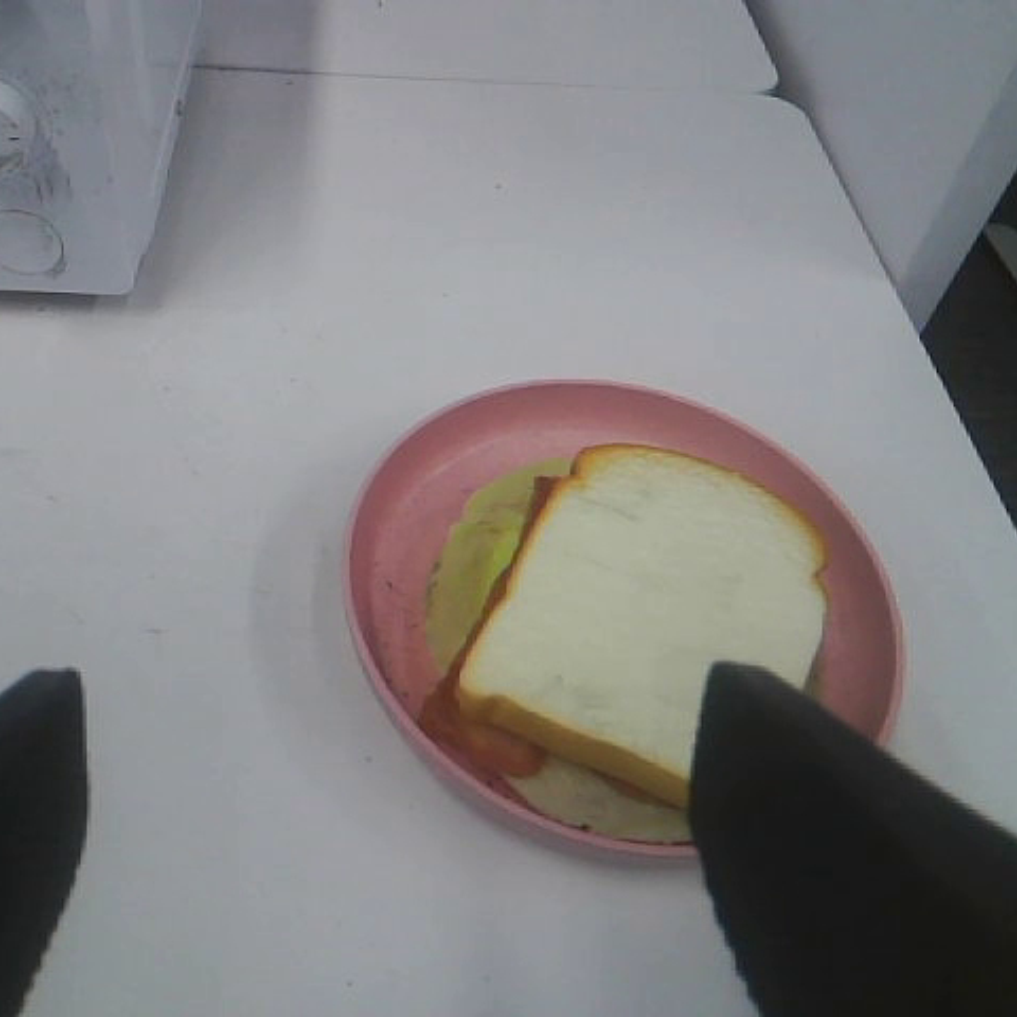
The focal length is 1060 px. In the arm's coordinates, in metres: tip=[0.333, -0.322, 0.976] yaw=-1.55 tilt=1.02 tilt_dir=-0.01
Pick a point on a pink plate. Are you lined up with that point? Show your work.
Pink plate: pixel (498, 433)
Spot straight below the gripper: below the image
Gap right in the image: about 0.068 m
Gap up in the image: about 0.243 m
Image right, in the arm's axes = (cos(yaw), sin(yaw)) = (cos(-1.55), sin(-1.55)) = (0.021, -1.000)
Image up, in the arm's axes = (-sin(yaw), cos(yaw)) = (1.000, 0.021)
Move = gap right * image right + gap up * image up = 0.068 * (0.021, -1.000) + 0.243 * (1.000, 0.021) = (0.244, -0.063) m
Goal = tip + move = (0.333, -0.322) + (0.244, -0.063) = (0.577, -0.385) m
Distance to move = sqrt(0.244^2 + (-0.063)^2) = 0.252 m
Lined up (within 0.02 m)? 0.252 >= 0.02, so no
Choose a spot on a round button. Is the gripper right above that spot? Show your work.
Round button: pixel (22, 242)
Spot straight below the gripper: below the image
Gap right in the image: about -0.148 m
Gap up in the image: about 0.329 m
Image right, in the arm's axes = (cos(yaw), sin(yaw)) = (cos(-1.55), sin(-1.55)) = (0.021, -1.000)
Image up, in the arm's axes = (-sin(yaw), cos(yaw)) = (1.000, 0.021)
Move = gap right * image right + gap up * image up = -0.148 * (0.021, -1.000) + 0.329 * (1.000, 0.021) = (0.326, 0.155) m
Goal = tip + move = (0.333, -0.322) + (0.326, 0.155) = (0.659, -0.167) m
Distance to move = sqrt(0.326^2 + 0.155^2) = 0.361 m
Lined up (within 0.02 m)? 0.361 >= 0.02, so no
